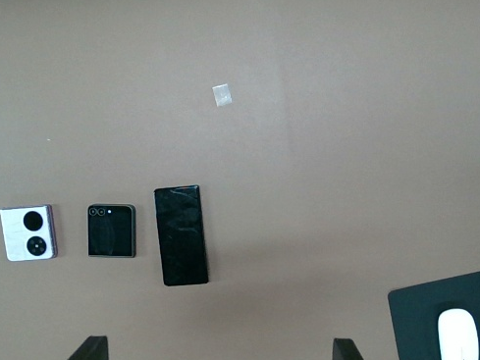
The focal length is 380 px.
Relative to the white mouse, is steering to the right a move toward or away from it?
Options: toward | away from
toward
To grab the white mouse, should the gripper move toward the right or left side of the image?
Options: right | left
right
